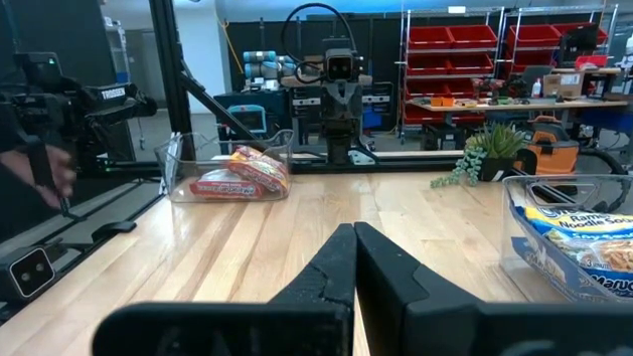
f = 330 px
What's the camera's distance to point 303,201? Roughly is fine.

From the viewpoint of this photo, point 303,201 is 0.6 m away.

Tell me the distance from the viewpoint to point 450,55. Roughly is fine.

Seen from the camera, point 450,55 lies at a depth of 3.8 m.

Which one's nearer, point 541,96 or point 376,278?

In this photo, of point 541,96 and point 376,278, the one closer to the camera is point 376,278.

